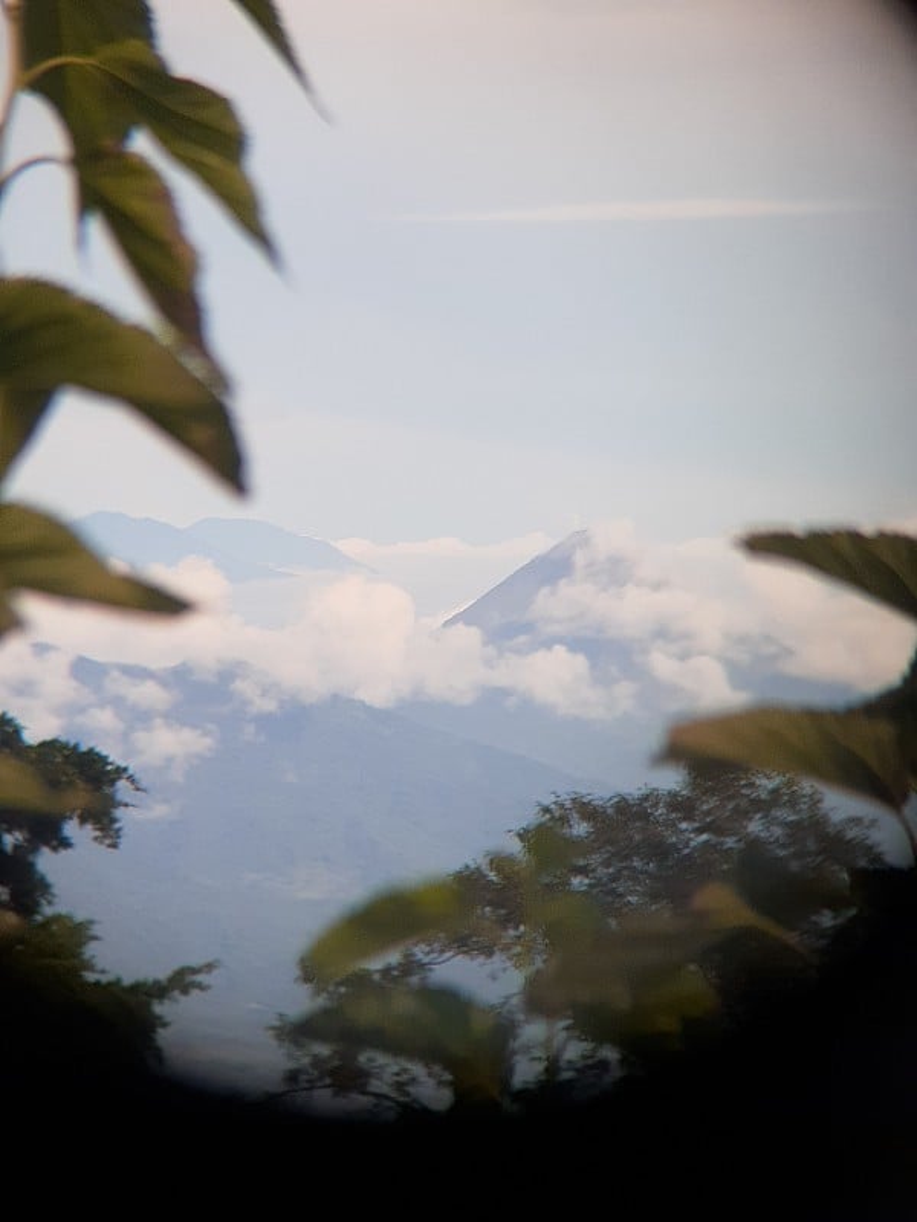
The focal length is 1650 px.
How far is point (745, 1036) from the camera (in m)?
0.780
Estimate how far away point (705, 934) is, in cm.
76.1
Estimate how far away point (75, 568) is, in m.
0.663
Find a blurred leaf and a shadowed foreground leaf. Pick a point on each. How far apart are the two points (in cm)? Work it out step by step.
Blurred leaf: at (419, 1031), depth ≈ 74.5 cm
Shadowed foreground leaf: at (188, 129), depth ≈ 76.9 cm
Offset in the image plane ≈ 43.0 cm
Depth offset = 76.9 - 74.5 = 2.4 cm
Total distance = √(offset in the image plane² + depth offset²) = √(43.0² + 2.4²) = 43.1 cm
